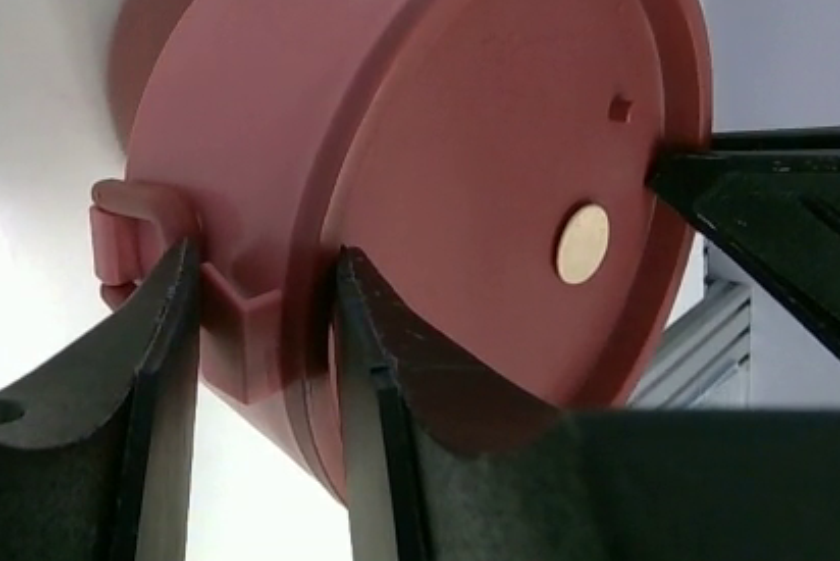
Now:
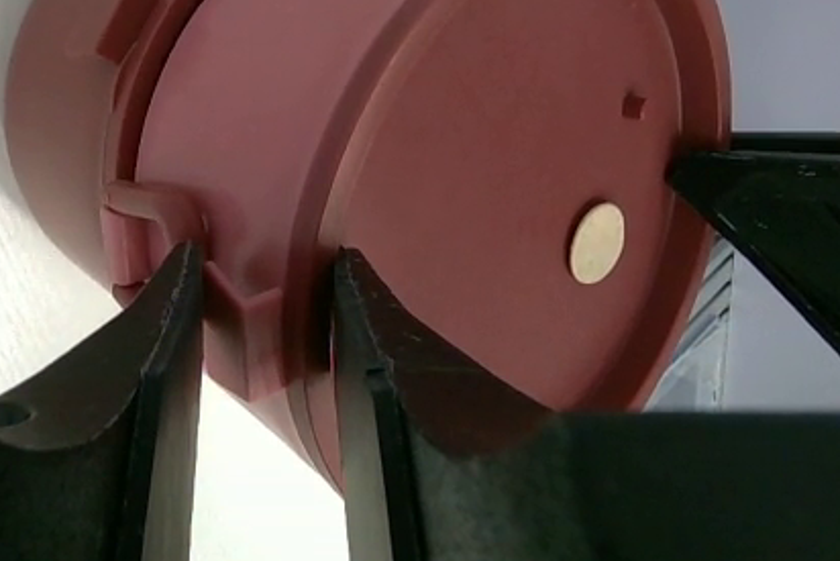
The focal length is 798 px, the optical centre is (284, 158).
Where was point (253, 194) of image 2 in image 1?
moved
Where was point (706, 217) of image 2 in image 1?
moved
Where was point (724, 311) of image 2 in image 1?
[745, 358]
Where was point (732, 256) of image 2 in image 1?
[750, 302]
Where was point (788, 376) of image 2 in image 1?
hidden
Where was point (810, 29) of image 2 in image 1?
[809, 79]
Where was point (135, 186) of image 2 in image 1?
moved
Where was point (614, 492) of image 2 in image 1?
on the gripper
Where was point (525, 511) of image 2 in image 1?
on the gripper
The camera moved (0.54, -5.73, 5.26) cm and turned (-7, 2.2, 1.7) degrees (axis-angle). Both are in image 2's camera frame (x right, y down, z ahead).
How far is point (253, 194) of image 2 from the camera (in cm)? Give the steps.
Match in image 1: it moved, so can't triangulate
Depth by eye ~ 14.0 cm
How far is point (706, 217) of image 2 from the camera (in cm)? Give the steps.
Match in image 1: it moved, so can't triangulate
Depth by eye ~ 21.1 cm
